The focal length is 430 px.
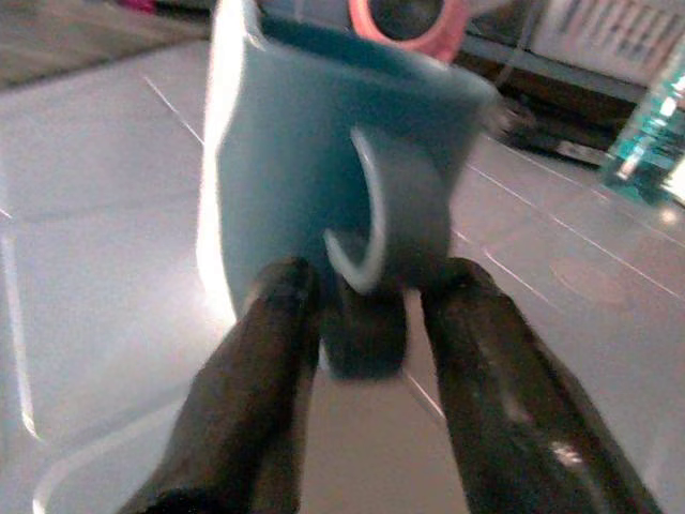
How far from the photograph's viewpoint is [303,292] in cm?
7.9

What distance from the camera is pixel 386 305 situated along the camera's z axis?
8.6cm

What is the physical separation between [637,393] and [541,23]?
45.3 centimetres

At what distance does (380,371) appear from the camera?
88 millimetres

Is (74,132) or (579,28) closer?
(74,132)

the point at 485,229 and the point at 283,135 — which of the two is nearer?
the point at 283,135

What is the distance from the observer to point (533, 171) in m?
0.361

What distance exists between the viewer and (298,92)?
0.086 m

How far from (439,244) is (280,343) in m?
0.033

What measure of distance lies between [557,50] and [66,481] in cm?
57.1

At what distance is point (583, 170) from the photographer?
1.274 ft

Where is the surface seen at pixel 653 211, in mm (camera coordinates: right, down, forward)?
(246, -32, 342)

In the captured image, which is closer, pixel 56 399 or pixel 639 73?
pixel 56 399

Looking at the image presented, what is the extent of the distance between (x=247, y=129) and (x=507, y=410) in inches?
2.91

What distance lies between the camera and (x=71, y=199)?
200 millimetres

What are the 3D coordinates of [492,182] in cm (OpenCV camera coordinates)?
(11.3, -5.2, 32.5)

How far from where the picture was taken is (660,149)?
35.2 cm

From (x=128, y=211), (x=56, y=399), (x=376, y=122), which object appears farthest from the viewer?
(x=128, y=211)

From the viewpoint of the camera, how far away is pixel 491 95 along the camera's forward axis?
9.7 cm

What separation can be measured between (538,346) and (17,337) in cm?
14.1

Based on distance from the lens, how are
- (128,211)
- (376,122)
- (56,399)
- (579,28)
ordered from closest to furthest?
(376,122), (56,399), (128,211), (579,28)

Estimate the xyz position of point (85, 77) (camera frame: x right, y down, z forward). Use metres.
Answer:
(-0.194, -0.131, 0.325)
